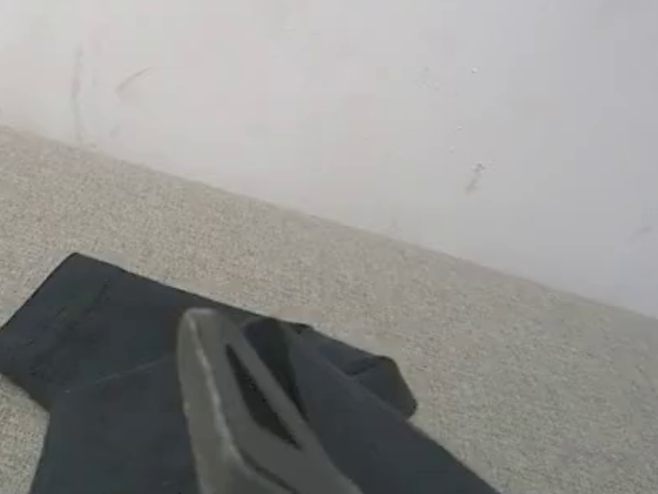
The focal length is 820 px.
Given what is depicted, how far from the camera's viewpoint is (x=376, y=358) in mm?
322

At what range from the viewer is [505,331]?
390 mm

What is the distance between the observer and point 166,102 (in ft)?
1.815

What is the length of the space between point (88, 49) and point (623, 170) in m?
0.342

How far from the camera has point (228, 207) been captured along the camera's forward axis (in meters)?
0.414

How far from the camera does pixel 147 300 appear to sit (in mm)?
282

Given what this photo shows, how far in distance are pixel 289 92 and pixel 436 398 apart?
28.4 centimetres

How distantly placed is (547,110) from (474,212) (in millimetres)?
79

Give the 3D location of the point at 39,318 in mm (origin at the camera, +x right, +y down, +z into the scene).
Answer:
(-93, 25, 261)

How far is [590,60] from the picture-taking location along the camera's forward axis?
0.540 m

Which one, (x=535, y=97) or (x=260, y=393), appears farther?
(x=535, y=97)

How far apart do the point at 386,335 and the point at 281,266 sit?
0.054m

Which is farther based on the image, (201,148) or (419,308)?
(201,148)

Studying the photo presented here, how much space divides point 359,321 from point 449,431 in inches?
2.40

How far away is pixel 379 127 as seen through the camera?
563mm

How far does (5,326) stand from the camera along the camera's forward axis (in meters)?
0.253

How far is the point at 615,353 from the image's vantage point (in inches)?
16.32

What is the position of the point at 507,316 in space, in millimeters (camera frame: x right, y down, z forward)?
(74, 31, 405)

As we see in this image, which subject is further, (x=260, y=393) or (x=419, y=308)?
(x=419, y=308)

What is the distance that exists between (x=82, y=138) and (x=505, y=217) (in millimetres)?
287

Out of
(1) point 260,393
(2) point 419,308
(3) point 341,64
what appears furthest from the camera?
(3) point 341,64

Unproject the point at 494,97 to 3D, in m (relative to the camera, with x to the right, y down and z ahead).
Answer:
(0.095, -0.091, 0.552)

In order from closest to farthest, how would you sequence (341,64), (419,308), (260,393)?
(260,393)
(419,308)
(341,64)
